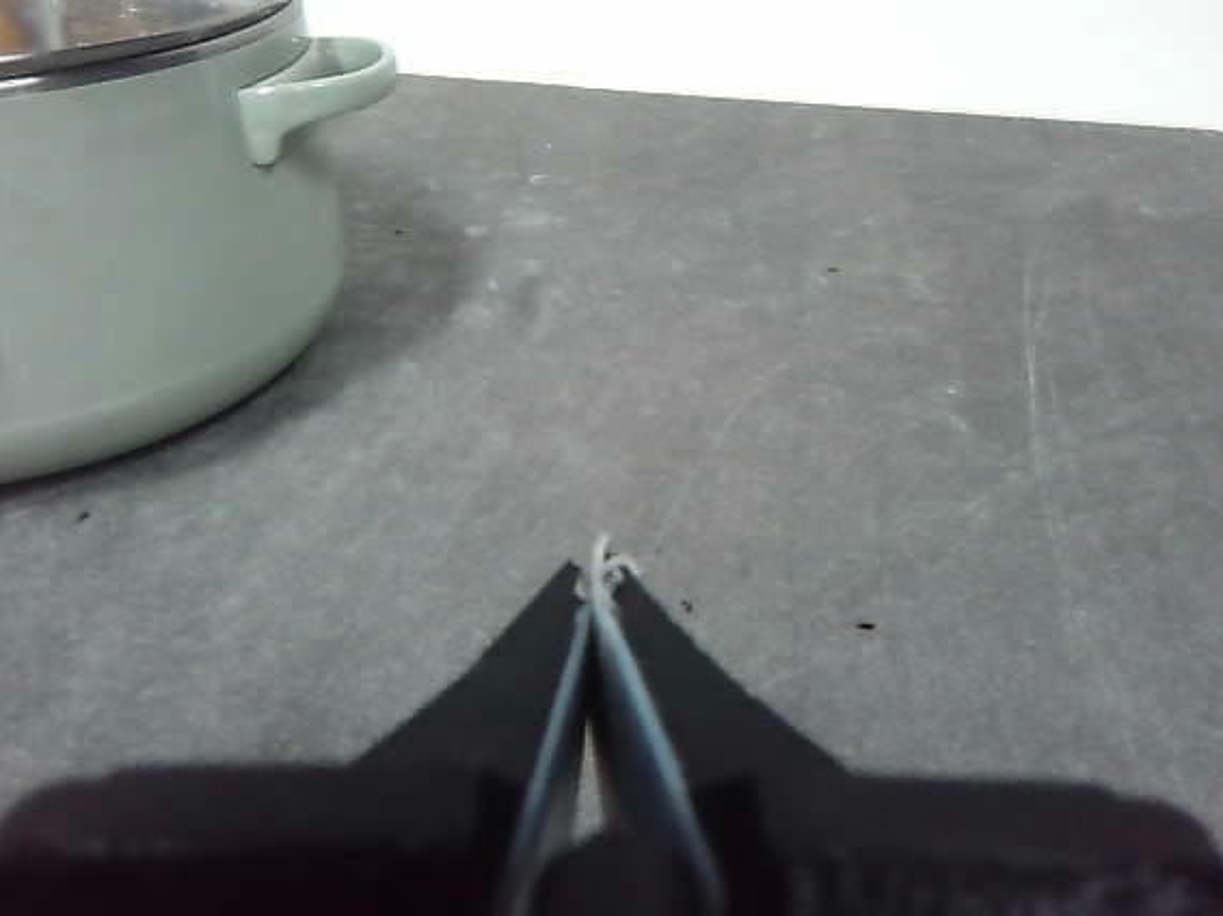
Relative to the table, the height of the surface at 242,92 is 4.7 inches.
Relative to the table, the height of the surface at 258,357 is 1.2 inches.
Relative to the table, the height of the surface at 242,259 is 2.7 inches.
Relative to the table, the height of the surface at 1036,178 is 0.0 inches.
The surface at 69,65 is 5.4 inches above the table.
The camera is 8.3 inches above the table.
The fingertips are 4.6 inches off the table.
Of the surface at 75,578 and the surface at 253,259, the surface at 253,259 is higher.
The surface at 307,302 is 1.5 inches above the table.
